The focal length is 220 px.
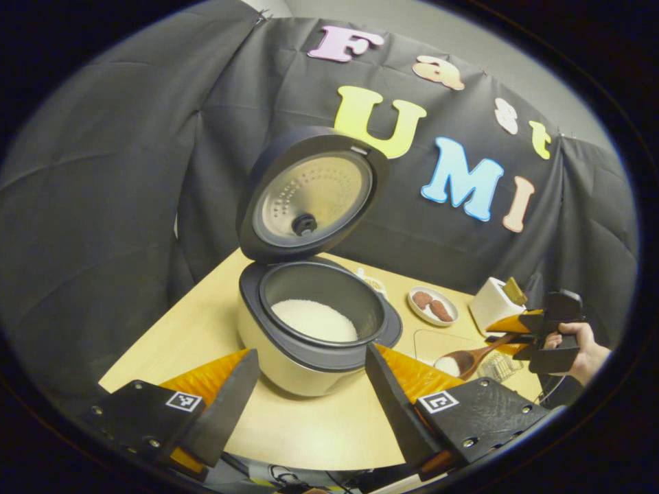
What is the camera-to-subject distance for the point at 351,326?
1.371 ft

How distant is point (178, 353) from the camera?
11.13 inches

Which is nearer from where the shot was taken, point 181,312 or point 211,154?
point 181,312

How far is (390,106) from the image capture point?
662mm

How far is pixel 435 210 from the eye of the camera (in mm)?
825

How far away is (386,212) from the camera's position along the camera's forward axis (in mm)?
839

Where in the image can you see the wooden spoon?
(471, 357)

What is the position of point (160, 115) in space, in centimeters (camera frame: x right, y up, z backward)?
(-56.4, 52.8, -44.2)

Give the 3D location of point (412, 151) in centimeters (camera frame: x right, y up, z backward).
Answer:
(32.8, 42.3, -73.7)

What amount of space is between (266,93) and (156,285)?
997 mm

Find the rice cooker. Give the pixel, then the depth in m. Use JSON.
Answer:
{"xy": [285, 360], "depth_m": 0.234}

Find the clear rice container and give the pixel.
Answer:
(428, 339)

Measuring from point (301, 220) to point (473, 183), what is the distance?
32.79 inches

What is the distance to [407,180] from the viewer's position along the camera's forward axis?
30.91 inches

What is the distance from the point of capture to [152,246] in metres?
0.629

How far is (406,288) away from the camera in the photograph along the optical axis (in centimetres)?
79.4

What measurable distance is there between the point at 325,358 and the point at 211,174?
84.2 cm

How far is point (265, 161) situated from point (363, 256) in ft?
2.415

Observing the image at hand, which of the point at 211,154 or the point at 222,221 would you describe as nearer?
the point at 211,154
